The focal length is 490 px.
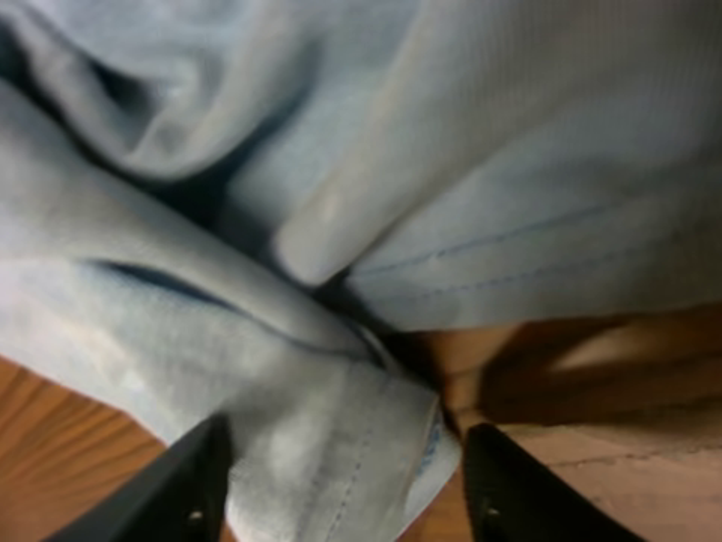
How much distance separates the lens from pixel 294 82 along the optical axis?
0.08 meters

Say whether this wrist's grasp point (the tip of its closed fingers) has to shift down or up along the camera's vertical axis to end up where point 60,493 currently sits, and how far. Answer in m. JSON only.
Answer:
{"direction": "down", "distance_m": 0.083}

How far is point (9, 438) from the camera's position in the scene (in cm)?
24.8

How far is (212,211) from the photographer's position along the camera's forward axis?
0.337ft

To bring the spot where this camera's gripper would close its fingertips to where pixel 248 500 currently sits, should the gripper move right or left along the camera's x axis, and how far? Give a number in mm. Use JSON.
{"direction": "left", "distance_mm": 19}

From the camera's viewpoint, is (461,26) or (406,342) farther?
(406,342)

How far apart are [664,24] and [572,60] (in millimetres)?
11

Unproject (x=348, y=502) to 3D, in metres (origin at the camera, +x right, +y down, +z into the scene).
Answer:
(-0.002, 0.045, 0.095)

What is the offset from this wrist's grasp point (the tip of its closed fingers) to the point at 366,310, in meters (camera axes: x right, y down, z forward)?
(0.005, -0.026, 0.010)

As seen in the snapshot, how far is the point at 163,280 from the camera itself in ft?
0.32

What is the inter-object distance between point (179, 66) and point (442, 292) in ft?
0.22

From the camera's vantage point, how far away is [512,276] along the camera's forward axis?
87mm

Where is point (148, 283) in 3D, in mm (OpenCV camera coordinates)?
(-44, 3, 100)

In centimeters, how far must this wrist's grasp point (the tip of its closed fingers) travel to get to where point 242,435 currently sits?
2.0

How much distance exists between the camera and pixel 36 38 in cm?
9.3

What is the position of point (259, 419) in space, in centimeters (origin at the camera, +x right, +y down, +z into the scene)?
(-2.0, 2.9, 9.5)

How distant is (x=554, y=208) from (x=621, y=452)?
51 mm

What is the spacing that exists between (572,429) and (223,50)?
0.10 m

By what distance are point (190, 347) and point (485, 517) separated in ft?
0.21

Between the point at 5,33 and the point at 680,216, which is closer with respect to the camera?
the point at 680,216

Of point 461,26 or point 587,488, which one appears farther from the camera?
point 587,488

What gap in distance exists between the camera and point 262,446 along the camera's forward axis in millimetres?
96

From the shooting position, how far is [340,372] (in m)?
0.09

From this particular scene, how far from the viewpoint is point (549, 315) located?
0.09m

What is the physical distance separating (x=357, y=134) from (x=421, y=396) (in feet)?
0.17
